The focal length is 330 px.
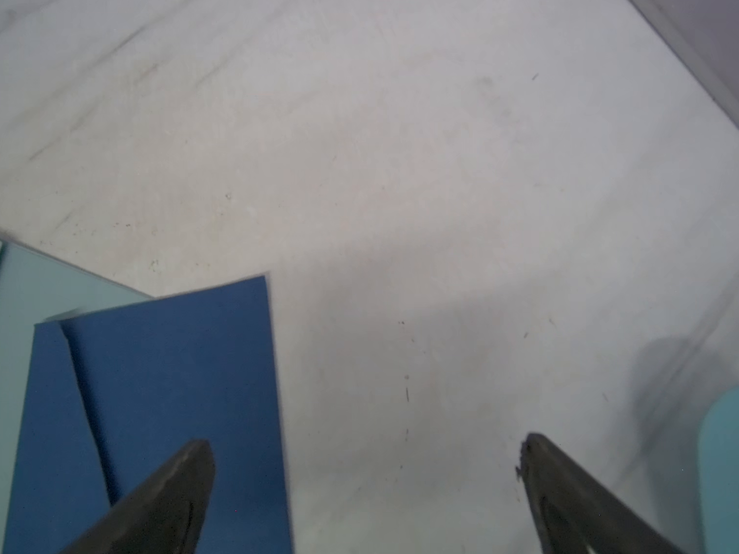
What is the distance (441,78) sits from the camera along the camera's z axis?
193 mm

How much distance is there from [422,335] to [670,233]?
4.97 inches

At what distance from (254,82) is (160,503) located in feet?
0.672

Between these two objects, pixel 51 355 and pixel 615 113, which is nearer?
pixel 51 355

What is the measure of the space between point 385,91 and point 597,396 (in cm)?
17.9

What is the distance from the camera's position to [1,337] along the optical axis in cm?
15.4

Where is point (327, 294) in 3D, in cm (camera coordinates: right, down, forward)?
(-2.0, 0.7, 15.5)

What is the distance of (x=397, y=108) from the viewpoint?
188mm

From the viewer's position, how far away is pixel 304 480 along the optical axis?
0.132 meters

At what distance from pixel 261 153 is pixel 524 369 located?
16.8 centimetres

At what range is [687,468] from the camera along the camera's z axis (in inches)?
5.09

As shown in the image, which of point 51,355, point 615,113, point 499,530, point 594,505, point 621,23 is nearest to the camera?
point 594,505

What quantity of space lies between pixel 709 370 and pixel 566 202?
8.5 centimetres

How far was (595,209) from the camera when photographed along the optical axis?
16.3 centimetres

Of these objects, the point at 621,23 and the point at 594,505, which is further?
the point at 621,23

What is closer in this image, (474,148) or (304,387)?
(304,387)

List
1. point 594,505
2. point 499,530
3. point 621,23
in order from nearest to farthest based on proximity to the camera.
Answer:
1. point 594,505
2. point 499,530
3. point 621,23

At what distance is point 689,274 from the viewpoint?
5.96 inches

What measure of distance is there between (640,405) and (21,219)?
1.031 ft

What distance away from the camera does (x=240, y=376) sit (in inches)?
5.69

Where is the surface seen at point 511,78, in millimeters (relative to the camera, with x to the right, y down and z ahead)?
(83, -108, 191)

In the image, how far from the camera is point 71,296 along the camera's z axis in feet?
0.522

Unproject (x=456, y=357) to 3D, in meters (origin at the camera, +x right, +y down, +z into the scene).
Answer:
(0.038, 0.032, 0.145)
